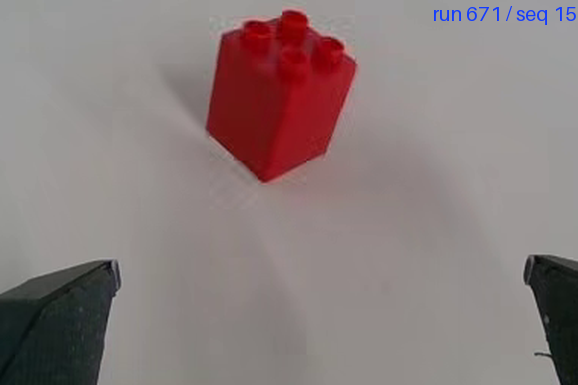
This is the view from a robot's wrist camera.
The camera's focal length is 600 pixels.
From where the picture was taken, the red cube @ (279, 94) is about 0.18 m away.
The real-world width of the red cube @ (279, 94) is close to 0.04 m.
